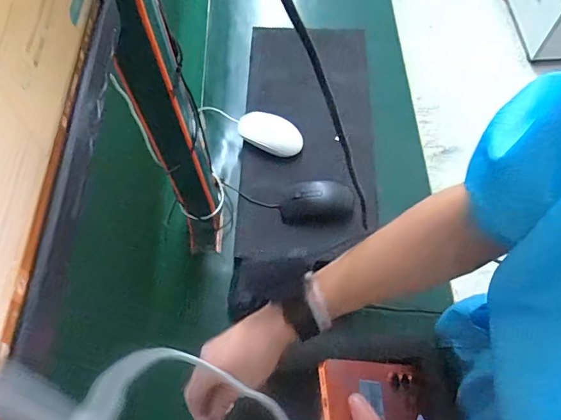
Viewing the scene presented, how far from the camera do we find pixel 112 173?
0.632 m

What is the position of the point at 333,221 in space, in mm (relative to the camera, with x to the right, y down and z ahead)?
(79, 18, 655)

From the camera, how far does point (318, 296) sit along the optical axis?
419 millimetres

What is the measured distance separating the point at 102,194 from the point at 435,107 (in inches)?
53.20

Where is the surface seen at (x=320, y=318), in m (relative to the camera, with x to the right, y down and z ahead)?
(0.039, 0.106, 0.428)

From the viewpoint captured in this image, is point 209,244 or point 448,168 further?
point 448,168

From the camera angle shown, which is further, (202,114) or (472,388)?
(202,114)

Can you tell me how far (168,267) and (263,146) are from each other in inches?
9.55

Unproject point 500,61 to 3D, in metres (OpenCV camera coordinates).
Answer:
(0.857, -0.579, 1.726)

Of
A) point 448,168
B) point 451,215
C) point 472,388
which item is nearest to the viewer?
point 451,215

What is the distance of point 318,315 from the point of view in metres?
0.428

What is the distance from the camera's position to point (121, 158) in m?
0.635

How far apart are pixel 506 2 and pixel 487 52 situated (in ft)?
0.882

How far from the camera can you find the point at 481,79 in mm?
1667

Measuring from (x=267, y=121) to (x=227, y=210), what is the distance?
0.530ft

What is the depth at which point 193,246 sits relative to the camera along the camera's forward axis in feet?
2.187

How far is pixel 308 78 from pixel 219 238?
0.336 m

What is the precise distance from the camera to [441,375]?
0.554 meters

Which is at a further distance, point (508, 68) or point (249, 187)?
point (508, 68)

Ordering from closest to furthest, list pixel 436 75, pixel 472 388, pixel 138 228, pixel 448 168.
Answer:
1. pixel 472 388
2. pixel 138 228
3. pixel 448 168
4. pixel 436 75

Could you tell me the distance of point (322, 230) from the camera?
652mm

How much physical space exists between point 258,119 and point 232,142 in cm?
8.1

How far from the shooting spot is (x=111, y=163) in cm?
63.1
